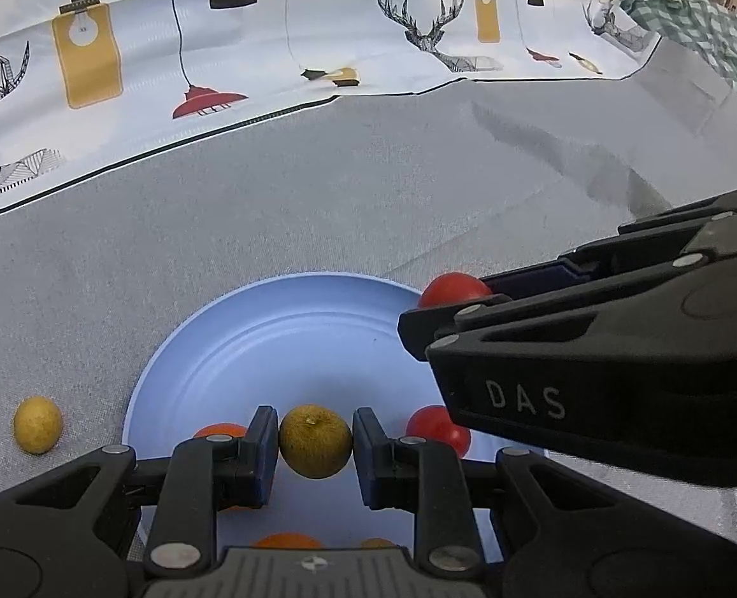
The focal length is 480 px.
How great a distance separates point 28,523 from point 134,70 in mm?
483

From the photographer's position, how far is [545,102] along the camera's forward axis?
0.59m

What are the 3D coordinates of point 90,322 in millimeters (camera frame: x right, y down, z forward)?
(-165, 14, 249)

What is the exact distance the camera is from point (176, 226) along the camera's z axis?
0.31 meters

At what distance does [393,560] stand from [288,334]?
0.21 meters

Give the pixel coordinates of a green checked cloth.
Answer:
[713,32]

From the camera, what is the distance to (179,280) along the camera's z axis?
28.3 cm

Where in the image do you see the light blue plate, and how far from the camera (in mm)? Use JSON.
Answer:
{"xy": [267, 324], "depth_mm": 260}

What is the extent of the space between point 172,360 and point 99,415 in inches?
2.07

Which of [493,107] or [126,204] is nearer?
[126,204]

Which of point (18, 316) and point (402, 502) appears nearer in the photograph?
point (402, 502)

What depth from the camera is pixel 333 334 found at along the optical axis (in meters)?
0.27

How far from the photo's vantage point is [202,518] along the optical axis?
0.07 m

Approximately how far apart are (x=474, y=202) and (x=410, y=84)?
221mm

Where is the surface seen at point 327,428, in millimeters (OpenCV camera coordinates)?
(-12, 39, 138)

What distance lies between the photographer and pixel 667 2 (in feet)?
2.72

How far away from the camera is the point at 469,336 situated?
0.343 ft

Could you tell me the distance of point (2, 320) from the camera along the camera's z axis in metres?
0.23
